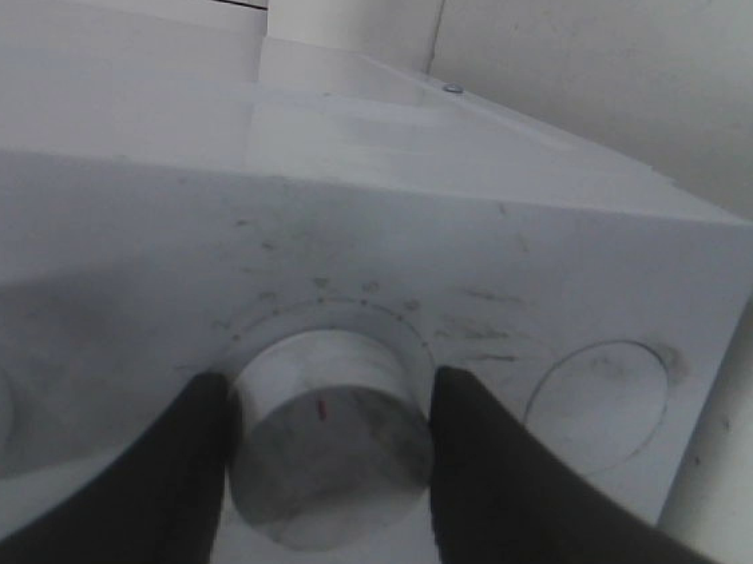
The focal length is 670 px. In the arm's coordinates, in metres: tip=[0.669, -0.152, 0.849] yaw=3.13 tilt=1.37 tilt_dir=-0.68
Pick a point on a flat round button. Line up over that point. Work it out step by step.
Flat round button: at (597, 405)
Going straight down, the gripper lands at: (327, 421)
Gap right in the picture ~ -0.011 m, after correcting for the viewing angle (in raw pixels, the point is right of the landing spot)
Gap up in the picture ~ 0.004 m
Picture right, in the arm's axes = (cos(yaw), sin(yaw)) = (cos(3.13), sin(3.13)) = (-1.000, 0.012)
Picture up, in the arm's axes = (-sin(yaw), cos(yaw)) = (-0.012, -1.000)
Move = gap right * picture right + gap up * picture up = -0.011 * (-1.000, 0.012) + 0.004 * (-0.012, -1.000) = (0.011, -0.004) m
Goal = tip + move = (0.669, -0.152) + (0.011, -0.004) = (0.680, -0.156) m
Distance to move = sqrt(0.011**2 + (-0.004)**2) = 0.012 m
Lined up before the move (within 0.02 m)? 0.012 < 0.02, so yes
